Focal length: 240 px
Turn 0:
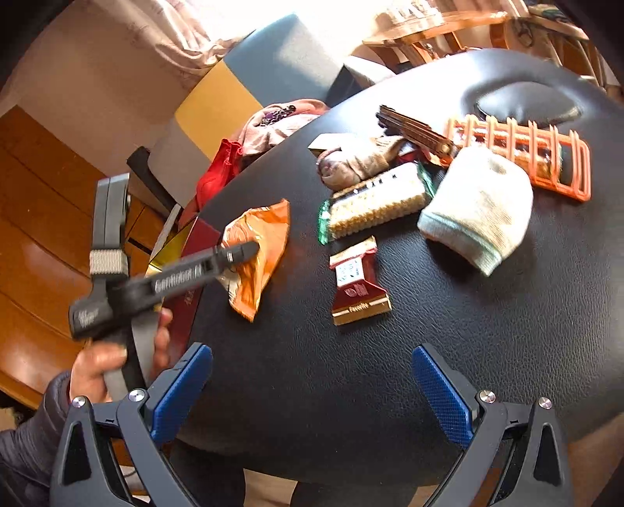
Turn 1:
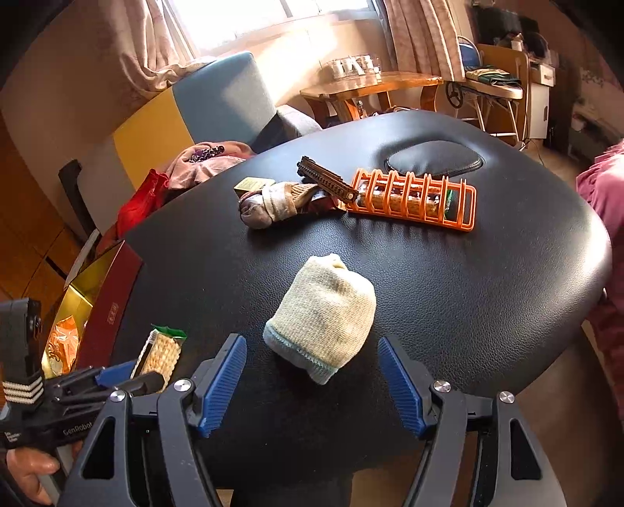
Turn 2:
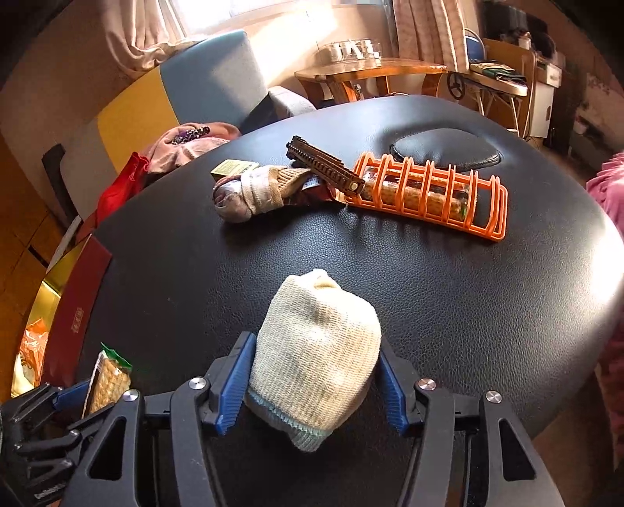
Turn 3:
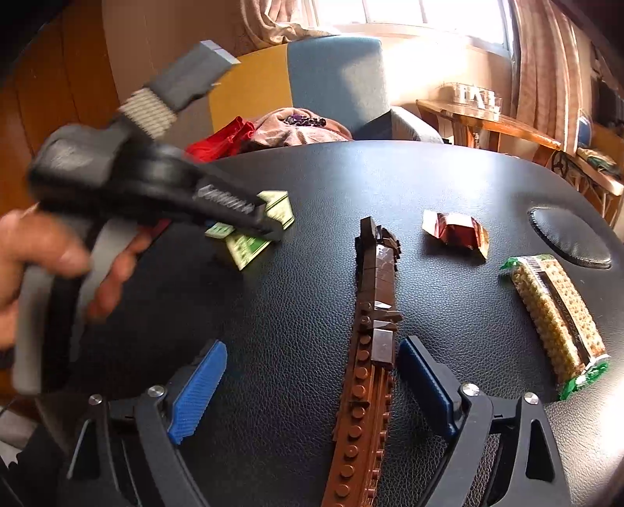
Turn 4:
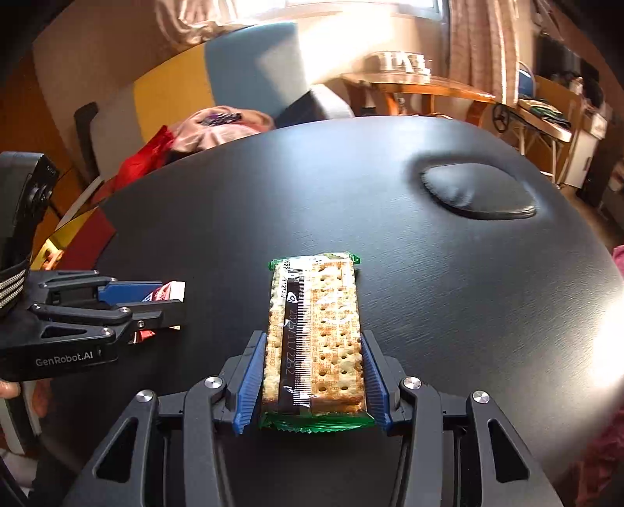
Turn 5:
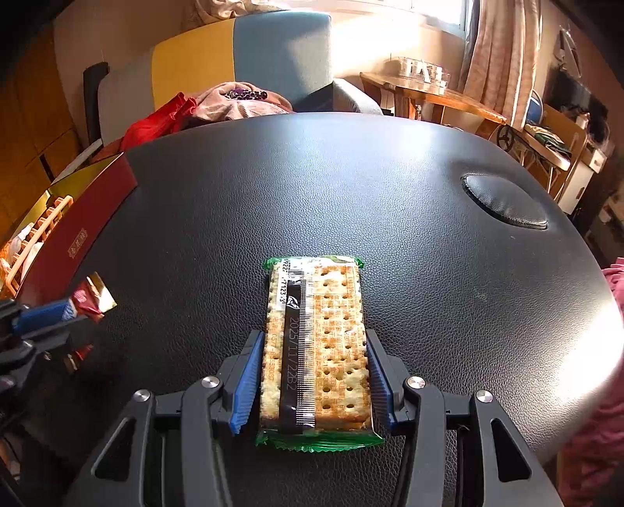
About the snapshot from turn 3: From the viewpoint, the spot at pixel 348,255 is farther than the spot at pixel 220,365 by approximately 7 centimetres.
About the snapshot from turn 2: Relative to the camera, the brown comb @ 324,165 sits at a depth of 19 centimetres.
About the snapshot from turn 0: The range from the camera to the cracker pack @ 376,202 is 18 centimetres.
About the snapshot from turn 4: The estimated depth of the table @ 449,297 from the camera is 14 centimetres.
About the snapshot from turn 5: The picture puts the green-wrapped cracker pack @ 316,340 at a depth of 11 centimetres.
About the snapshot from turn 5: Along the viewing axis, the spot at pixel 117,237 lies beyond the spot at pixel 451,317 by 6 centimetres.
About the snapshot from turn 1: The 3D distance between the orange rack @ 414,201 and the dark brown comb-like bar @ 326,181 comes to 10 centimetres.
